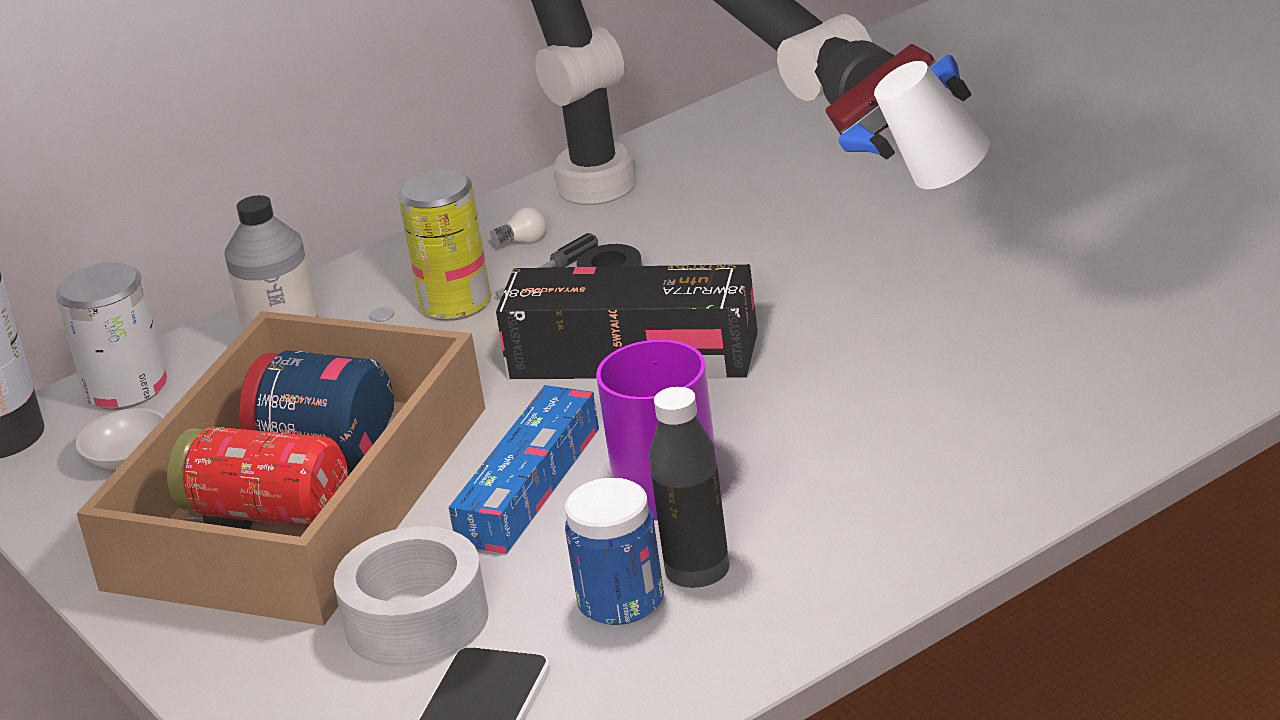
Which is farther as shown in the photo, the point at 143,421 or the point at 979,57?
the point at 979,57

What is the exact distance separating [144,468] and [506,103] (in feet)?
3.10

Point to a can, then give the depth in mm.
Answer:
(444, 244), 2253 mm

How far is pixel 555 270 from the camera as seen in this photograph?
7.257 ft

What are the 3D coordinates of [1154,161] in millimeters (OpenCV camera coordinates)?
(479, -185, 2392)

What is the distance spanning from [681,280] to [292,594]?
0.45 meters

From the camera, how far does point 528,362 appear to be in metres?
2.19

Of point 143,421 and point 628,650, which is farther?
point 143,421

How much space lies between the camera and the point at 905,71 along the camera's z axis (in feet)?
6.58

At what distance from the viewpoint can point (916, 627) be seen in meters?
1.86

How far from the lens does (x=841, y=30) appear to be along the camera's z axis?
7.208ft

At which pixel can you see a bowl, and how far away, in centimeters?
(116, 436), 218.8 centimeters

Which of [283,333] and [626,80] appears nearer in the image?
[283,333]

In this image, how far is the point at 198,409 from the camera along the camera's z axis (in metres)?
2.10

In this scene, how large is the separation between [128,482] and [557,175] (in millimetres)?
608

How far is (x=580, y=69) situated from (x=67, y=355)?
0.66 m

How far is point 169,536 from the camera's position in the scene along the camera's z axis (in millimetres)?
1947

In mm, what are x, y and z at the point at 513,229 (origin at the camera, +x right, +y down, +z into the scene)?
(-117, -121, 2382)

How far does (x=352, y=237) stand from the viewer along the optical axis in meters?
2.82
